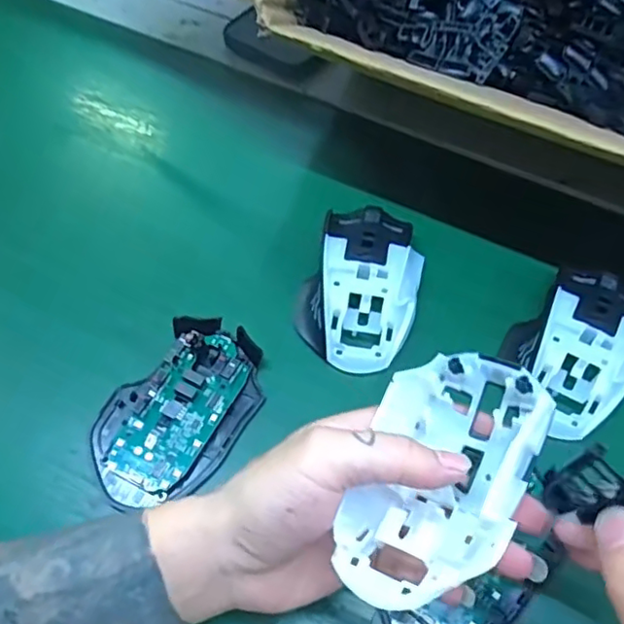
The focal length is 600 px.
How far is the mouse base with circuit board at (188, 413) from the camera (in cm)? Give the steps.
Edge pixels: (247, 333), (109, 501)
Actual size: about 12.3 cm
Size in the image = sqrt((247 - 109)^2 + (501 - 333)^2) = 217 px
Depth = focal length * actual size / size in the image = 600 * 12.3 / 217 = 34.0 cm
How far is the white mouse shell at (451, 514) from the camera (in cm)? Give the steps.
Edge pixels: (486, 357), (387, 611)
Actual size: about 11.2 cm
Size in the image = sqrt((486 - 387)^2 + (611 - 357)^2) = 273 px
Depth = focal length * actual size / size in the image = 600 * 11.2 / 273 = 24.6 cm
